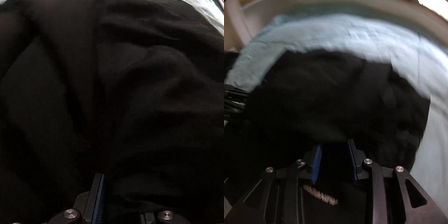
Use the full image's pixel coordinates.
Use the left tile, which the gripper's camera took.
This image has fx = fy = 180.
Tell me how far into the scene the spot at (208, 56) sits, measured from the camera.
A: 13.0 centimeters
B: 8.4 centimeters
A
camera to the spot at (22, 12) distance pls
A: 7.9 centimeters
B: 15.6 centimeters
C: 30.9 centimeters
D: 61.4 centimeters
B
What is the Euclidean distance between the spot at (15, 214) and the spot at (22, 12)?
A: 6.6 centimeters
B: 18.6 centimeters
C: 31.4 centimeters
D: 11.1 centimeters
B
